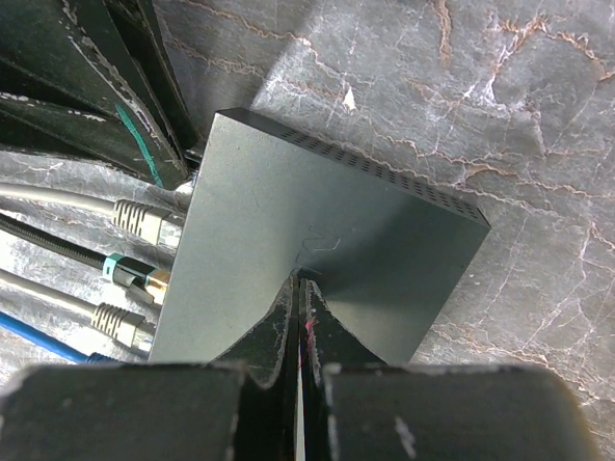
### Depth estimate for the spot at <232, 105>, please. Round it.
About 16 cm.

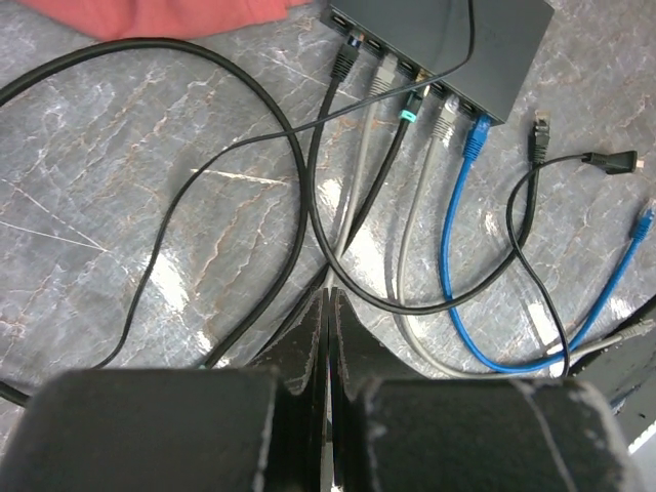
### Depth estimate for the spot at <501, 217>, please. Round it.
About 35 cm.

